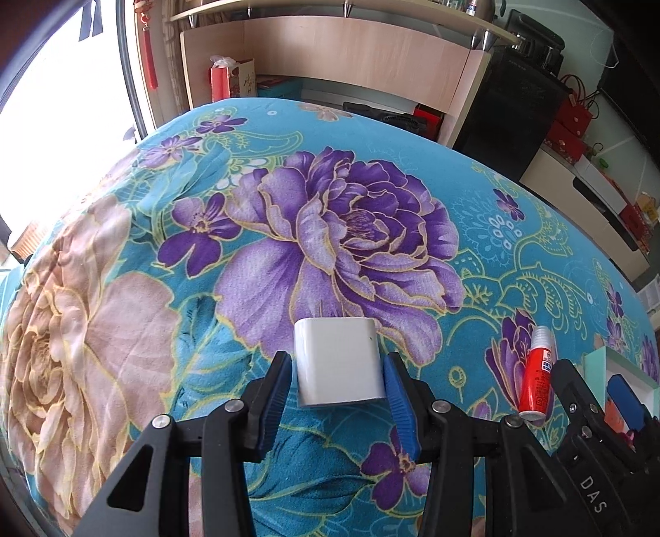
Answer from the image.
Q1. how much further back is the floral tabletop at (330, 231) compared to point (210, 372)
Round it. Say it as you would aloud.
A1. Six centimetres

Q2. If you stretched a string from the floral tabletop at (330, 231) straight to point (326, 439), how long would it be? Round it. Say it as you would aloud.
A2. Fourteen centimetres

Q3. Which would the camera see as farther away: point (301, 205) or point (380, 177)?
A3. Point (380, 177)

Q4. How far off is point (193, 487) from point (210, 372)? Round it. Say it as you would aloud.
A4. Seven centimetres

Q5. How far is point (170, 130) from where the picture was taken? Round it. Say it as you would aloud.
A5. Twenty-four centimetres

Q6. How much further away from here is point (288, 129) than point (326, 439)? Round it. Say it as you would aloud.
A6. Fourteen centimetres

